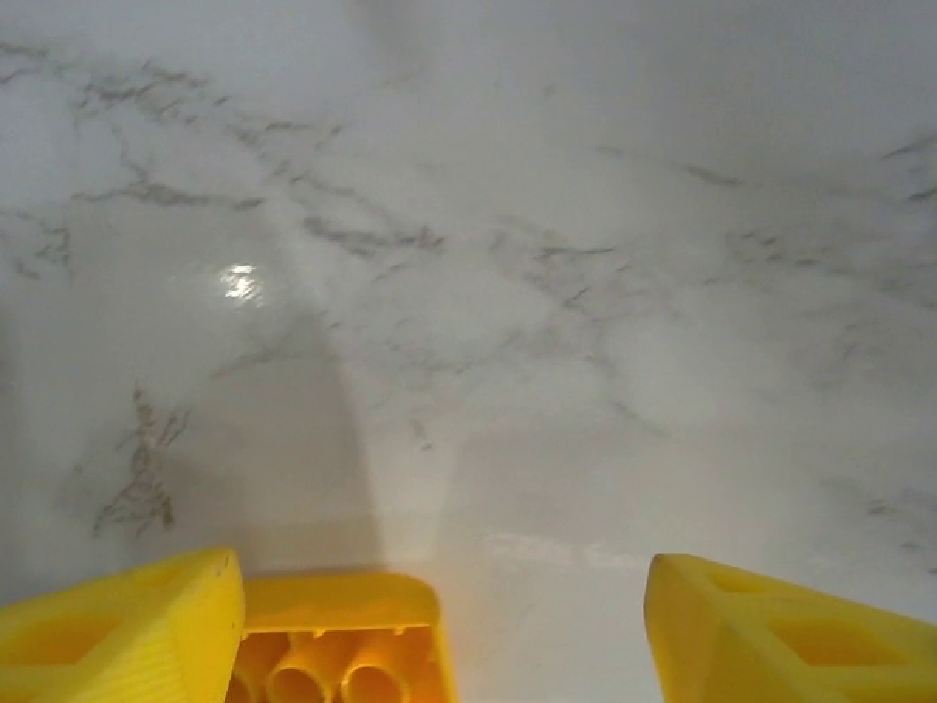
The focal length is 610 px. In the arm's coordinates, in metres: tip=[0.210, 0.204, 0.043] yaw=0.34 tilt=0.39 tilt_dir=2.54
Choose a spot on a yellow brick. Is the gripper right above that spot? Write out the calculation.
Yellow brick: pixel (343, 652)
Spot straight below the gripper: (484, 505)
Gap right in the image ≈ -0.025 m
Gap up in the image ≈ -0.025 m
Image right, in the arm's axes = (cos(yaw), sin(yaw)) = (cos(0.34), sin(0.34)) = (0.943, 0.333)
Image up, in the arm's axes = (-sin(yaw), cos(yaw)) = (-0.333, 0.943)
Move = gap right × image right + gap up × image up = -0.025 × (0.943, 0.333) + (-0.025) × (-0.333, 0.943) = (-0.015, -0.032) m
Goal = tip + move = (0.210, 0.204) + (-0.015, -0.032) = (0.195, 0.172) m
Length of the move = √((-0.015)² + (-0.032)²) = 0.035 m
Lined up (within 0.02 m)? 0.035 ≥ 0.02, so no
